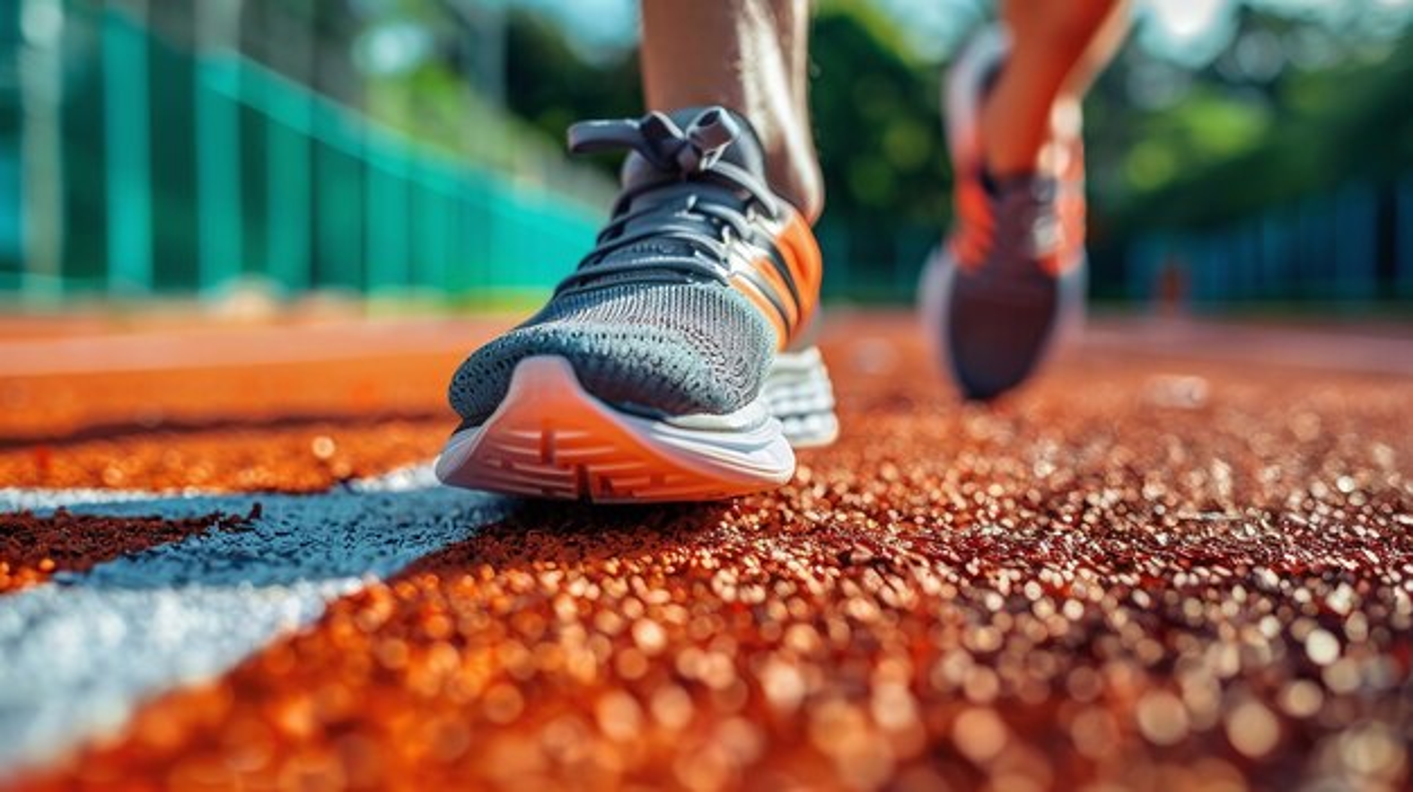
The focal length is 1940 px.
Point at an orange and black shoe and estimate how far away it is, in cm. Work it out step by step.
Location: (657, 339)
Endpoints: (549, 497), (761, 154)
Size in the image = sqrt((761 - 549)^2 + (497 - 154)^2) = 403 px
True size: about 13.8 cm
Distance = focal length * true size / size in the image = 1940 * 13.8 / 403 = 66.4 cm
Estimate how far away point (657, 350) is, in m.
0.635
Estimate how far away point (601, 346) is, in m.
0.626
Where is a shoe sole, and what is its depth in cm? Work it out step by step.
Location: (612, 447)
Endpoints: (454, 438), (793, 456)
Size in the image = sqrt((793 - 454)^2 + (456 - 438)^2) = 339 px
True size: about 11.1 cm
Distance = focal length * true size / size in the image = 1940 * 11.1 / 339 = 63.5 cm
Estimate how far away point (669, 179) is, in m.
0.757
